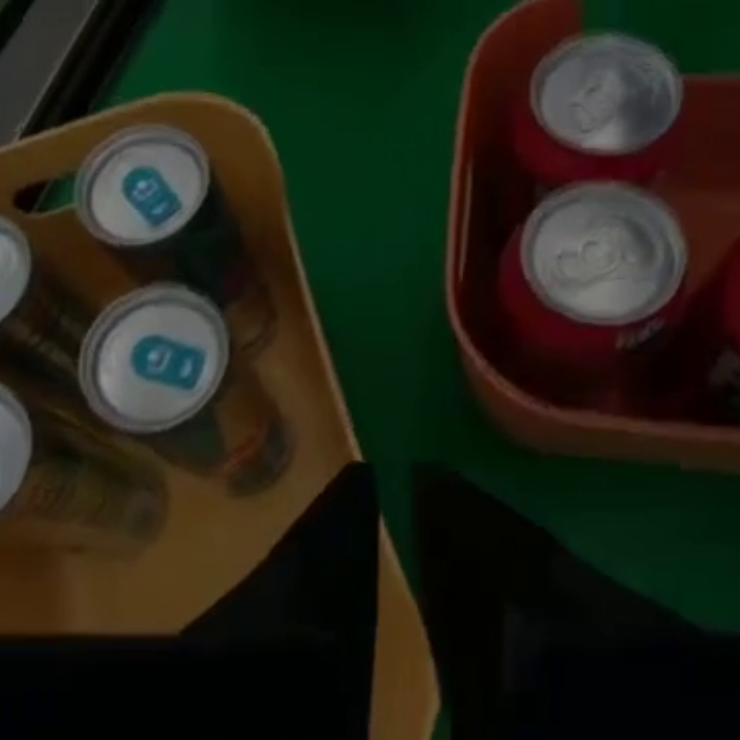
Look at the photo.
How broad is the red soda can seen at (x=595, y=255) (metres)?
0.070 m

